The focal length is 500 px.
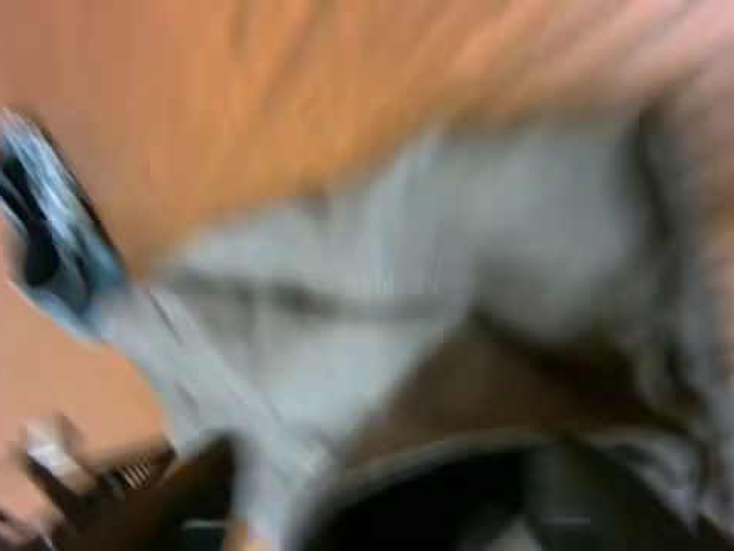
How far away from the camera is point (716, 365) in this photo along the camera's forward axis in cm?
11.1

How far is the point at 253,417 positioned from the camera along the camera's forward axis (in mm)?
320

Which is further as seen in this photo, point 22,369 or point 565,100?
point 22,369

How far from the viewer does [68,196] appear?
50.1 cm

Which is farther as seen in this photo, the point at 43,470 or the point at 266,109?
the point at 43,470

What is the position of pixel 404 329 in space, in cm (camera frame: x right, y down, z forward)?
(1.4, 2.0, 18.5)

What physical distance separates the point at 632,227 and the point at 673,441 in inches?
2.07

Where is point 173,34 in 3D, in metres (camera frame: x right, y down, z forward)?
(-0.089, -0.111, 0.231)

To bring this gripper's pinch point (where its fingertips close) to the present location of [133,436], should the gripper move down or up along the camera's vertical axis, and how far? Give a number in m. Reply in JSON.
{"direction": "down", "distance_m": 0.250}

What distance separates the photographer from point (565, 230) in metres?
0.124

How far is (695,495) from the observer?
117 mm

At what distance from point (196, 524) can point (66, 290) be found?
1.743 feet

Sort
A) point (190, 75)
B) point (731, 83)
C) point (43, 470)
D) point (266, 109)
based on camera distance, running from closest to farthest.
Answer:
point (731, 83)
point (266, 109)
point (190, 75)
point (43, 470)

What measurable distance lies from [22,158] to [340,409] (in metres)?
0.467

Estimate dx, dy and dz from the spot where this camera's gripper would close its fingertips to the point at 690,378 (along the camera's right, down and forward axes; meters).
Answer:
(0.072, -0.010, 0.018)

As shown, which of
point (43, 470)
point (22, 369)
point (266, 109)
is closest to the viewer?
point (266, 109)

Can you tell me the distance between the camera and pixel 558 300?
0.132 meters

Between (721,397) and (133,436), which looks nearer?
(721,397)

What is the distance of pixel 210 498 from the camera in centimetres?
8.6

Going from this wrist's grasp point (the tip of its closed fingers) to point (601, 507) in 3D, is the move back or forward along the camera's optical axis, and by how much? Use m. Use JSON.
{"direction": "back", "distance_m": 0.023}

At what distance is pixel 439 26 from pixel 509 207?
0.166 ft

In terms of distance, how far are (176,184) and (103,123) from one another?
0.103 m

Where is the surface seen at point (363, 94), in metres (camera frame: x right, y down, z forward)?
(-0.001, -0.058, 0.158)

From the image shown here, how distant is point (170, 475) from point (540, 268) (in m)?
0.101

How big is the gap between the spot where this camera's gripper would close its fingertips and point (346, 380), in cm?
12.8

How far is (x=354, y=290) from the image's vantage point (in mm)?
212

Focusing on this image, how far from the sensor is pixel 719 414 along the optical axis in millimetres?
113
